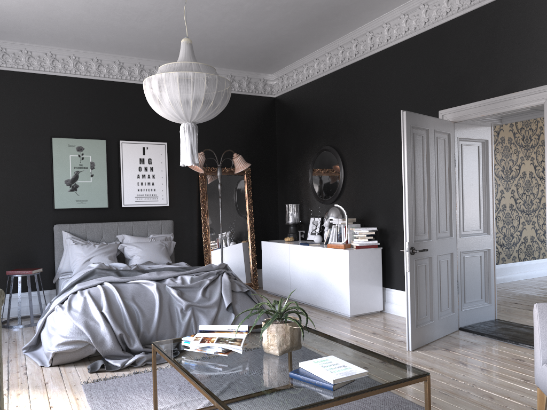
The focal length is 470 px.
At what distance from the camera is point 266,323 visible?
285 centimetres

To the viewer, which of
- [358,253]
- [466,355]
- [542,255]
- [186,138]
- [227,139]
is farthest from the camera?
[542,255]

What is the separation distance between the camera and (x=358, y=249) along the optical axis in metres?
6.14

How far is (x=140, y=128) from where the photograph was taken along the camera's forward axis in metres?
7.68

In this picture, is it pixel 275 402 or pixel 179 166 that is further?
pixel 179 166

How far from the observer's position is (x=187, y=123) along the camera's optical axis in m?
4.22

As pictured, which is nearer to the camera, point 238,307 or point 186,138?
point 186,138

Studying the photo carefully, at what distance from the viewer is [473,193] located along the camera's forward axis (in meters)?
5.64

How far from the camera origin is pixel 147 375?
164 inches

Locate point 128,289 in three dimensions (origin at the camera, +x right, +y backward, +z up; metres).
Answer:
(-1.55, -5.07, -0.80)

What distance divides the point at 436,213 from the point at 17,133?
582 centimetres

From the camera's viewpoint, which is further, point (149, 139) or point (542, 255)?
point (542, 255)

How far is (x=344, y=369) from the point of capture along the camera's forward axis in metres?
2.42

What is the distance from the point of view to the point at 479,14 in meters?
5.03

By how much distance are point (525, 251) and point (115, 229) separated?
7305mm

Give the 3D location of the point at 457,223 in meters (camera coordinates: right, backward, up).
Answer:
(2.11, -5.44, -0.11)

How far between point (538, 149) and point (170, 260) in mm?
7126

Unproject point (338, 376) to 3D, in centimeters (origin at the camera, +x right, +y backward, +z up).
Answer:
(32, -233, -80)

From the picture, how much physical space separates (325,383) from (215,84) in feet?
8.77

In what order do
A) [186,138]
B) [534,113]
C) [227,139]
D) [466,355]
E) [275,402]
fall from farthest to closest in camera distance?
1. [227,139]
2. [534,113]
3. [466,355]
4. [186,138]
5. [275,402]

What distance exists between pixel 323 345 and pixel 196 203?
546cm

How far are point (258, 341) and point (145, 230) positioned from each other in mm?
4824

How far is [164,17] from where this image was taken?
6003 millimetres
